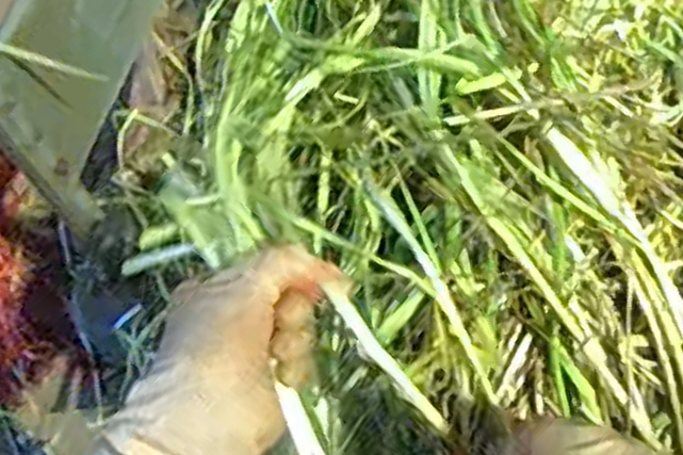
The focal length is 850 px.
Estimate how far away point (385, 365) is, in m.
0.460
